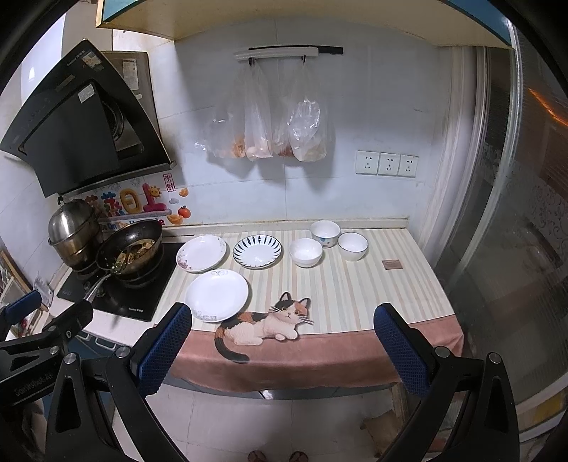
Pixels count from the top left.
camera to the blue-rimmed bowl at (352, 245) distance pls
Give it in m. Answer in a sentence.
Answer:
The blue-rimmed bowl at (352, 245) has a depth from the camera of 0.833 metres.
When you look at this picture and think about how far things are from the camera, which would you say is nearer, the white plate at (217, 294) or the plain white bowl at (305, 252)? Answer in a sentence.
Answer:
Between the white plate at (217, 294) and the plain white bowl at (305, 252), the one more in the foreground is the white plate.
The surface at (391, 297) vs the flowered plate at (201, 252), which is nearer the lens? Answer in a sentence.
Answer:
Of the surface at (391, 297) and the flowered plate at (201, 252), the camera is closer to the surface at (391, 297).
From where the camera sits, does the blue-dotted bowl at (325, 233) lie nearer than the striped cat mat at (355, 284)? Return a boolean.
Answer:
False
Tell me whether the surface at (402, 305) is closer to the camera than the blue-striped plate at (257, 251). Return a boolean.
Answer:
True
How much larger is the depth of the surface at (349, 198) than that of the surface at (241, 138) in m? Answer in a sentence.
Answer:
Subtracting the depth of the surface at (241, 138) from that of the surface at (349, 198) gives 0.210 metres.
